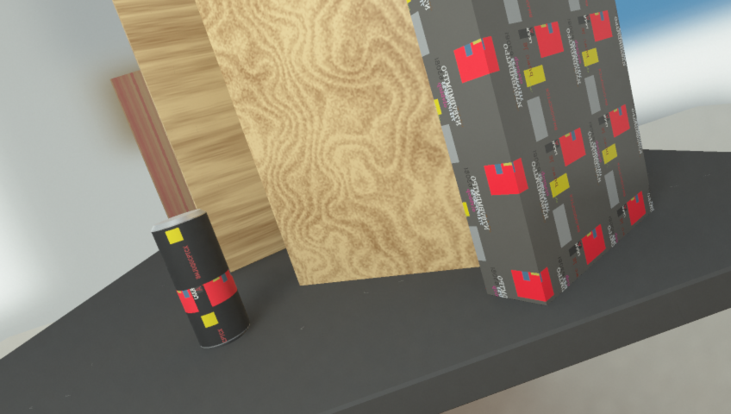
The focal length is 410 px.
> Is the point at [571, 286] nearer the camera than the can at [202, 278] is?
Yes.
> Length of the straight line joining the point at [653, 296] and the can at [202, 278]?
About 0.367 meters.
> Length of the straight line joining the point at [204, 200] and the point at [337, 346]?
About 0.416 meters.
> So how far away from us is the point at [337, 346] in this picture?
About 0.340 meters.
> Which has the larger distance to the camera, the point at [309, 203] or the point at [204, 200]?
The point at [204, 200].
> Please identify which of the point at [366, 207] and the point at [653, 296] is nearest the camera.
The point at [653, 296].
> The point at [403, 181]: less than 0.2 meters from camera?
No.
